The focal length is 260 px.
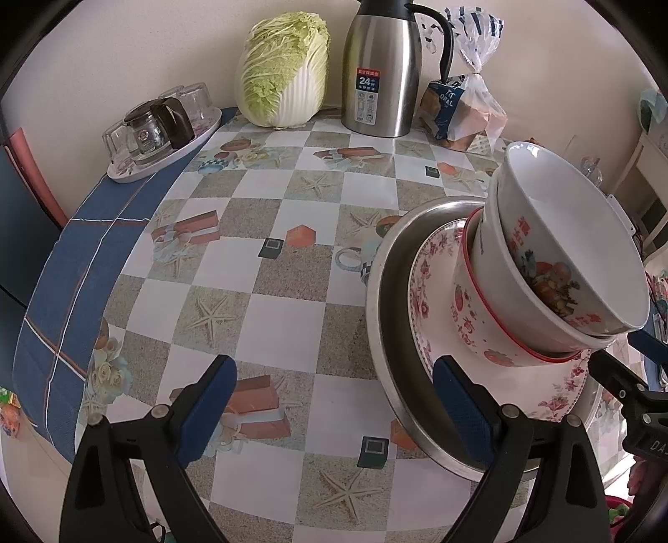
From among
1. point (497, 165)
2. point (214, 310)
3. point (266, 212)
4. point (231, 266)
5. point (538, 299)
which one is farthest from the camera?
point (497, 165)

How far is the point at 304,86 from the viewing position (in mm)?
292

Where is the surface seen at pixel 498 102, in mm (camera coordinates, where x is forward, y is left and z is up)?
(353, -355, 397)

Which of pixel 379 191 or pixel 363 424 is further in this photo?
pixel 379 191

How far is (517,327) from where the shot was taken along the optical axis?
0.095 m

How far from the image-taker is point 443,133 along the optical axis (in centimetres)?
33.4

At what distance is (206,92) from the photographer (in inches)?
14.26

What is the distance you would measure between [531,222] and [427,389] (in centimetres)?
10.2

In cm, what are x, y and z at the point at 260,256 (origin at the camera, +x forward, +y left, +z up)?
(24.0, 7.0, 3.0)

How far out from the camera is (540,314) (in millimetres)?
77

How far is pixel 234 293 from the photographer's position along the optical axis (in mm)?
220

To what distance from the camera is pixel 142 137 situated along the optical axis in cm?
29.1

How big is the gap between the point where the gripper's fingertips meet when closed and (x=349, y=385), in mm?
67

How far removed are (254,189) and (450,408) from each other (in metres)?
0.303

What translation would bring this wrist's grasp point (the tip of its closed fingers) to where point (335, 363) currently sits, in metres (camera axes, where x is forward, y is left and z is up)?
(0.062, -0.003, -0.024)

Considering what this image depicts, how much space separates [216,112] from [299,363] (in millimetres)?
524

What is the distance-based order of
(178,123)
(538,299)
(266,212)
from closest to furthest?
(538,299) → (266,212) → (178,123)

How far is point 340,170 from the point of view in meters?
0.309

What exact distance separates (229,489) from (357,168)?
0.372 m

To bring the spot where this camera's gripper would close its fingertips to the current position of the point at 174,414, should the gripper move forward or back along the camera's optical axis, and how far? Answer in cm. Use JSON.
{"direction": "back", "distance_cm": 6.7}

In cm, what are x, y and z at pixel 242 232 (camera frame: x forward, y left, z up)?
(25.6, 9.6, 5.8)

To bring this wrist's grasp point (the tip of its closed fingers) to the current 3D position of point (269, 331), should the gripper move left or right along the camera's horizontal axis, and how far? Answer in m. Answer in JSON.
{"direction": "left", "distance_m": 0.052}

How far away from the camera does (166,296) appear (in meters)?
0.217

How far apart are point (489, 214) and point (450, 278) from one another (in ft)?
0.361

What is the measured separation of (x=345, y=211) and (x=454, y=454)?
245 mm

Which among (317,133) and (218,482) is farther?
(317,133)

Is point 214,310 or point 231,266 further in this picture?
point 231,266
